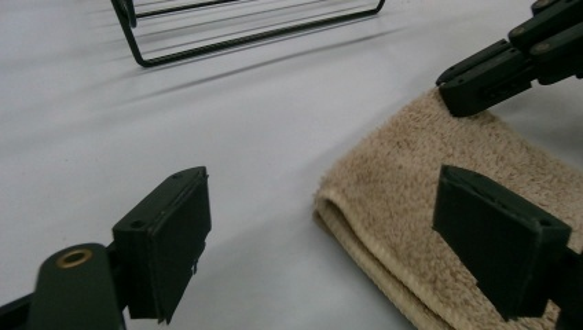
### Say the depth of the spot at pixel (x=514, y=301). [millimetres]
62

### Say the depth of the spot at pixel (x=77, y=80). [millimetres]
174

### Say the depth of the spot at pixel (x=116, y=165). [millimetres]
147

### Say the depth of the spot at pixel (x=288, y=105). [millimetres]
185

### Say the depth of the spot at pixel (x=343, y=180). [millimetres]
122

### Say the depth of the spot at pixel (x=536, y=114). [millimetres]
209

